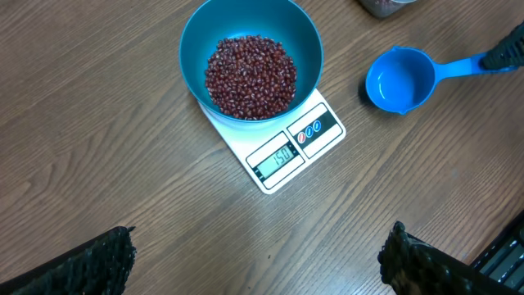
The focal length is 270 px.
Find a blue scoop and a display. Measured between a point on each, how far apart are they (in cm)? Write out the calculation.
Blue scoop: pixel (404, 74), depth ≈ 39.3 cm
Display: pixel (281, 156), depth ≈ 37.5 cm
Gap in the image plane ≈ 22.2 cm
Depth gap = 39.3 - 37.5 = 1.8 cm
Total distance = √(gap in the image plane² + depth gap²) = √(22.2² + 1.8²) = 22.3 cm
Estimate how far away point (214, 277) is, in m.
0.36
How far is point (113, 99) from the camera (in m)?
0.39
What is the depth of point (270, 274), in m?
0.36
